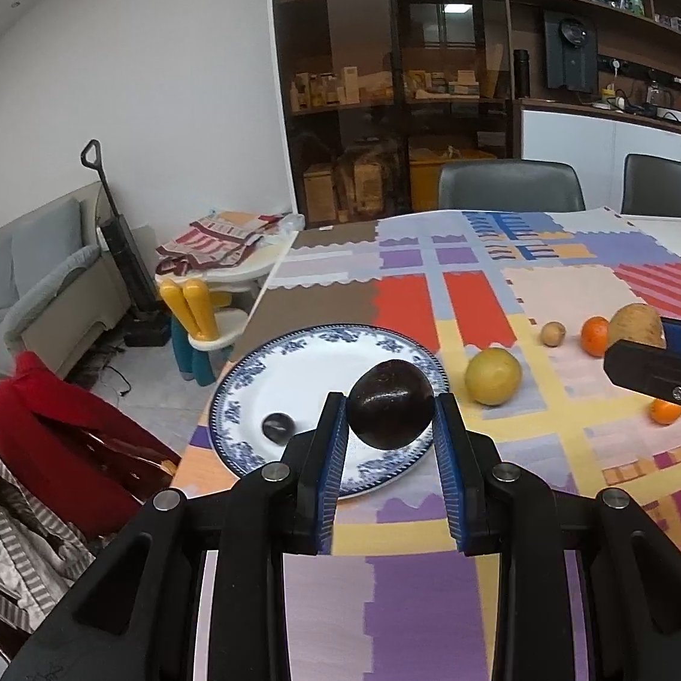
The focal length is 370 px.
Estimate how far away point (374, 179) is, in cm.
137.8
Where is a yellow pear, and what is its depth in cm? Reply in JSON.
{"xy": [493, 374], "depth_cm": 28.8}
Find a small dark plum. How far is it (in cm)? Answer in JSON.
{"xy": [279, 427], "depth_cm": 27.1}
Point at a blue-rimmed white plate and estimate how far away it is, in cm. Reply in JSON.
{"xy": [304, 377], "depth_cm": 35.1}
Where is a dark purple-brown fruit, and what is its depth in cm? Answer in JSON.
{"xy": [391, 402], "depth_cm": 10.7}
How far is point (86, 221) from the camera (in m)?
1.445
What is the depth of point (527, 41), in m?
1.224
